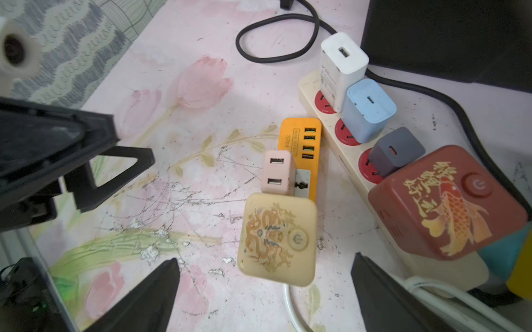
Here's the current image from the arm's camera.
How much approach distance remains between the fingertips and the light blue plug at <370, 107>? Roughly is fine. 4 inches
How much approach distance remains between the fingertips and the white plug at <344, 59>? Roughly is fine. 5 inches
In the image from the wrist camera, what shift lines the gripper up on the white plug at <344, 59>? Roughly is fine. right: 3 inches; up: 4 inches
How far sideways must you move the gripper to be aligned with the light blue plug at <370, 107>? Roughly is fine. right: 4 inches
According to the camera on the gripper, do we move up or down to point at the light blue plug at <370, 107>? up
